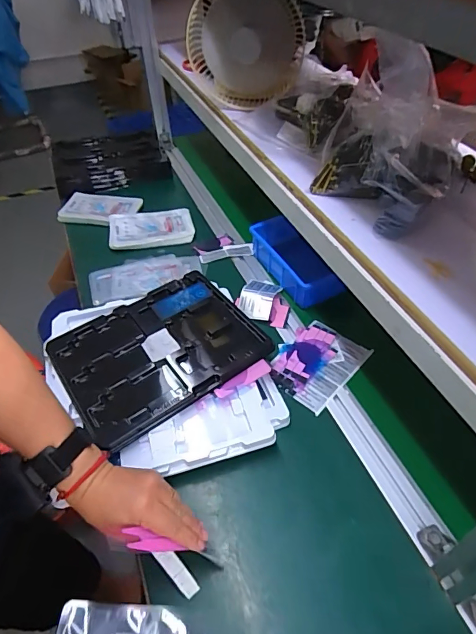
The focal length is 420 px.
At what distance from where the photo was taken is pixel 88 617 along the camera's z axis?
0.410m

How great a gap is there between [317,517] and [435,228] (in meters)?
0.376

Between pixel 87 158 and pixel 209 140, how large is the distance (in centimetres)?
32.9

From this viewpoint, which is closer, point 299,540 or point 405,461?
point 299,540

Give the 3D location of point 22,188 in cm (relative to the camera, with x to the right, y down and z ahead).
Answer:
(-125.0, -74.6, 244.0)

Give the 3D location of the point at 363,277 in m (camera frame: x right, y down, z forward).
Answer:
(0.145, -0.046, 0.484)

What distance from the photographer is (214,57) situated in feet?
2.322

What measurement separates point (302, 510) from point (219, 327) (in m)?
0.279

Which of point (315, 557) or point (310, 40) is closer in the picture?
point (315, 557)

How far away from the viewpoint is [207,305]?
67.1 centimetres

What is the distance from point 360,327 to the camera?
2.974 feet

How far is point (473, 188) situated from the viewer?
56.5 cm

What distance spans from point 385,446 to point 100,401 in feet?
1.287

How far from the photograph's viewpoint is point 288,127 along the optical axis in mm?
661

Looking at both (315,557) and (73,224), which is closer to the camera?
(315,557)

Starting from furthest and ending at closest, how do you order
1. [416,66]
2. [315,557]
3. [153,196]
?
[153,196] > [315,557] > [416,66]

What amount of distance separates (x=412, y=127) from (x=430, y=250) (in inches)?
5.58

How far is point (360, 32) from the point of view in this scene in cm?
232.6

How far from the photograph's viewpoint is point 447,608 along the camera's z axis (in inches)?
17.05

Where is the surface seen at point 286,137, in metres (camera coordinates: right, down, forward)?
(0.075, -0.281, 0.656)

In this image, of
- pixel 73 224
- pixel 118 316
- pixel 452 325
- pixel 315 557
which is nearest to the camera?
pixel 452 325

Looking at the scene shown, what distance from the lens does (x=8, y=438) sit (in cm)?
42.1

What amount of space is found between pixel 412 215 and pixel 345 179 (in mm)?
113
